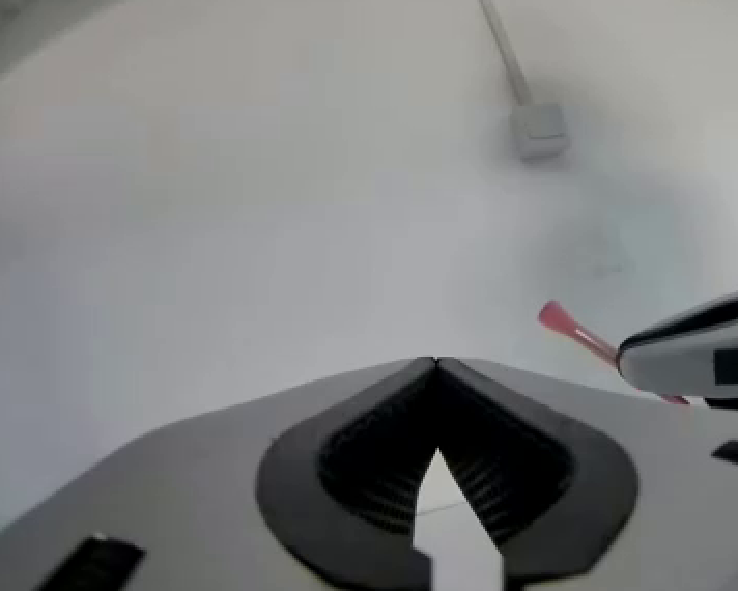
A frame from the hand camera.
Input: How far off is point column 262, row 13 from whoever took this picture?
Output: 52.4 centimeters
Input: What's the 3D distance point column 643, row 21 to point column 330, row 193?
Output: 86.8 centimeters
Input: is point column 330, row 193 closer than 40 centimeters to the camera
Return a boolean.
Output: false
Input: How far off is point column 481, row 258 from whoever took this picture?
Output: 46.5 centimeters
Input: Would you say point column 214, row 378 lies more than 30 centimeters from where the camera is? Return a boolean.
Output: true
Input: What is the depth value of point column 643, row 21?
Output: 37.8 centimeters
